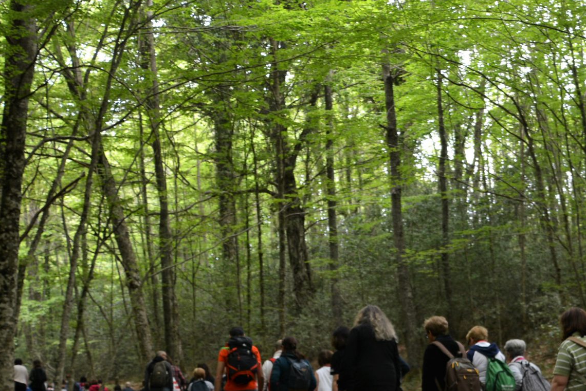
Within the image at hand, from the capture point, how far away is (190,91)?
49.8 feet

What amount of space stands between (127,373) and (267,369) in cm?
2436

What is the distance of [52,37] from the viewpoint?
1474 centimetres

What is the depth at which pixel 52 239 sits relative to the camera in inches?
1252

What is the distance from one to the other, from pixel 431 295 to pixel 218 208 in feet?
23.2

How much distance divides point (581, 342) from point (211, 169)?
24.8 m

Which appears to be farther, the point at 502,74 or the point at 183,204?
the point at 183,204

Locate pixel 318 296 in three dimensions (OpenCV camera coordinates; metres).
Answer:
(0.76, 2.88, 22.96)

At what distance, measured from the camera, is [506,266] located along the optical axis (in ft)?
71.8

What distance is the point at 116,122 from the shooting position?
14974 millimetres

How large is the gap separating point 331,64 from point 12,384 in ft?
26.0

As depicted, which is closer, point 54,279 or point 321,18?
point 321,18

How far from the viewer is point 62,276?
28.1 meters

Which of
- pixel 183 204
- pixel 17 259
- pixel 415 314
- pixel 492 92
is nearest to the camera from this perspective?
pixel 17 259

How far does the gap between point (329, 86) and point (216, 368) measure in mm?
9552

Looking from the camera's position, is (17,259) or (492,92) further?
(492,92)

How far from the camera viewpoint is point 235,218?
23.1 meters

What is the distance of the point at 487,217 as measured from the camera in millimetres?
22342

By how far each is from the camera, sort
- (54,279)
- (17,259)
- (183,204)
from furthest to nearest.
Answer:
1. (183,204)
2. (54,279)
3. (17,259)

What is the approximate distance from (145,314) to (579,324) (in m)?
13.0

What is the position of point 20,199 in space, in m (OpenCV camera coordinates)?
(-4.06, 0.11, 13.14)

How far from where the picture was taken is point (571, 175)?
821 inches

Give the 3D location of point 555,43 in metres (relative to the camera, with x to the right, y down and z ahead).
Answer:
(4.61, -2.68, 13.90)
